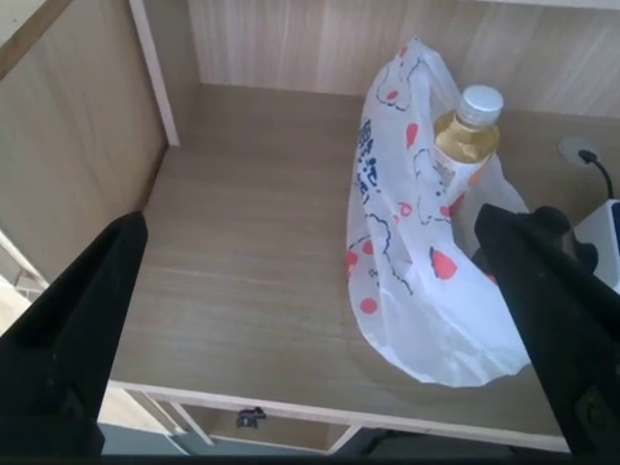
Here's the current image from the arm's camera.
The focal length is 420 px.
Work out how far the spot at pixel [319, 353] is from the camera's viewpoint.
Answer:
approx. 42.0 centimetres
Give me the range from the camera to the spot at pixel [80, 177].
Answer:
approx. 37.6 centimetres
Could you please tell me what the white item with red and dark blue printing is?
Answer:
It is a plastic bag.
Farther one, the spot at pixel [158, 416] or the spot at pixel [601, 222]?
Answer:
the spot at pixel [158, 416]
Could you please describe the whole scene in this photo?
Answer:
The photo looks down at a wood-grain surface with panels around it, seen between two black gripper fingers. A white plastic bag with red and dark blue printing lies on the surface, with a capped bottle of yellowish-brown liquid sticking out of it. A white object and a black cable are partly visible at the right edge.
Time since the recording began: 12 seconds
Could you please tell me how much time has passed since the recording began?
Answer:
12 seconds
i need the depth for the bag located at [412, 258]
Answer:
approx. 38.8 centimetres
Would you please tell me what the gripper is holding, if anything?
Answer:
Nothing; it is open and empty.
